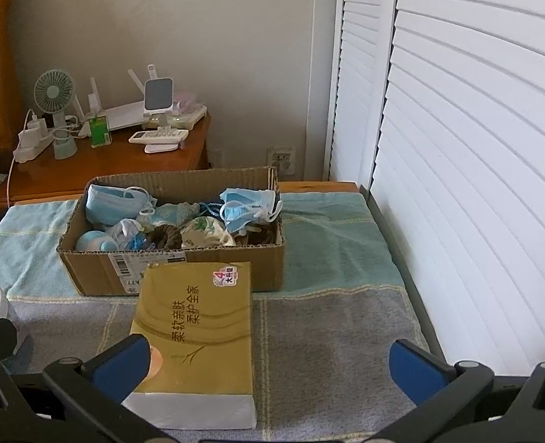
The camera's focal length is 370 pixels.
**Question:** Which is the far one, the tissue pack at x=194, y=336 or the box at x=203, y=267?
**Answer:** box

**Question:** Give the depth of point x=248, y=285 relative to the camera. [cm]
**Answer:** 30.5

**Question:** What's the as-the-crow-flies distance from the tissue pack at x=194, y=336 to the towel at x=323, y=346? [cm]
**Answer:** 11.8

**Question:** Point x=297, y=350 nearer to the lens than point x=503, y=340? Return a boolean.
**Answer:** False

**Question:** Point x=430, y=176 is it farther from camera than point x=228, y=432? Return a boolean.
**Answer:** True

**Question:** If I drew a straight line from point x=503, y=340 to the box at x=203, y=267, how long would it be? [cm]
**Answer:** 25.2

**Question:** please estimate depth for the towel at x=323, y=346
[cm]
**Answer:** 31.3

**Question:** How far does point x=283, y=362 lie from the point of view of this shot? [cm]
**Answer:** 30.3

